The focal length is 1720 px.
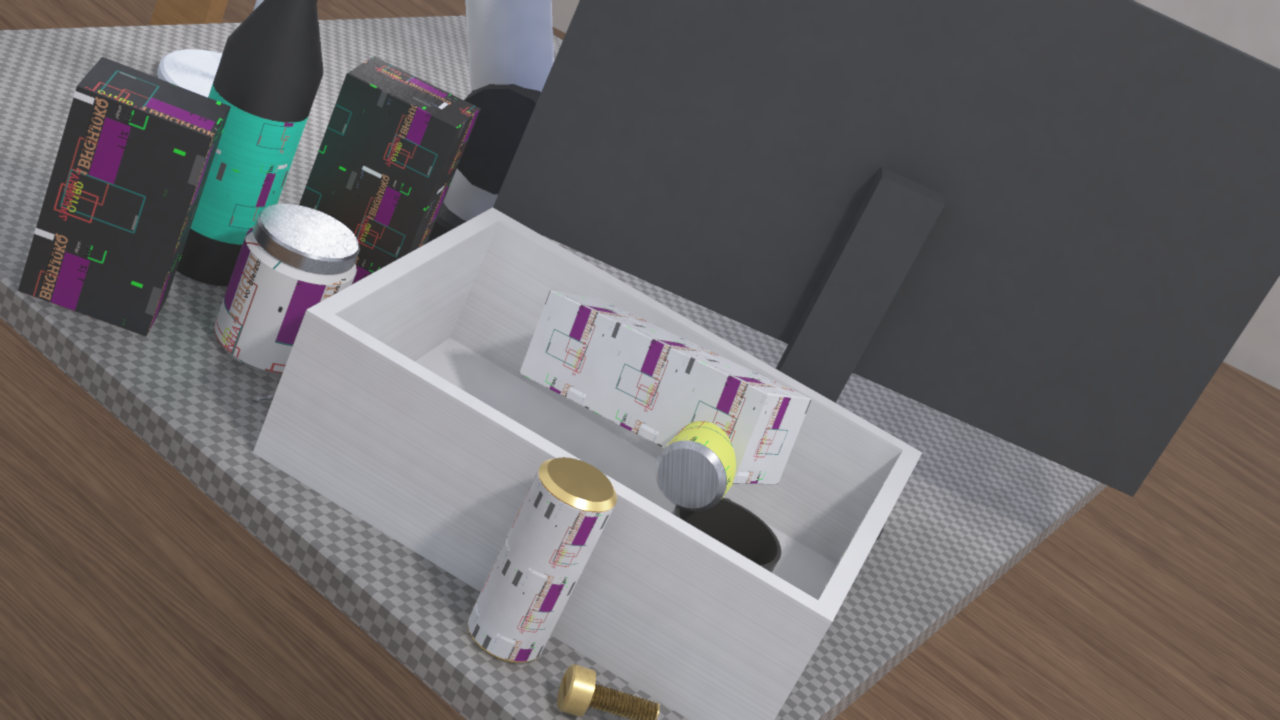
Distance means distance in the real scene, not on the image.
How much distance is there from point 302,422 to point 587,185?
362mm

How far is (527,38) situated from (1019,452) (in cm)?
65.4

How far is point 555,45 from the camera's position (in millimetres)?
2242

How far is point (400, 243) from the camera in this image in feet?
4.682

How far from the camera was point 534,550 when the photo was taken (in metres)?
1.067

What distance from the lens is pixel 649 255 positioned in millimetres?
1437

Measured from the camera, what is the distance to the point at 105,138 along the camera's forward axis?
3.891 ft

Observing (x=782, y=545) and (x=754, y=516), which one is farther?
(x=782, y=545)

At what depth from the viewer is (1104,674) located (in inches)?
111.66

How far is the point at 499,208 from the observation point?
1.434 m

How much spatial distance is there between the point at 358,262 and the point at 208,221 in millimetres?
149

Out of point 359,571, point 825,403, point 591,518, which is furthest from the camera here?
point 825,403

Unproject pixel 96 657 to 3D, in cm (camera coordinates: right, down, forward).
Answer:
(-60.9, 33.3, 192.2)

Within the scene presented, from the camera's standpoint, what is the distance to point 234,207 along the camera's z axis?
1.329 meters

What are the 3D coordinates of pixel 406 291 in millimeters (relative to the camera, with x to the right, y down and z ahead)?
(-172, -51, 1267)

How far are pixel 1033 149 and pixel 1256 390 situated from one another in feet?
10.963

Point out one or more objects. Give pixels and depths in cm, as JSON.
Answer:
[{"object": "box", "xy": [122, 195], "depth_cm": 120.6}, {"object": "can", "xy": [541, 559], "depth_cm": 106.8}]

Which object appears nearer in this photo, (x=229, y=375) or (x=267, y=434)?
(x=267, y=434)
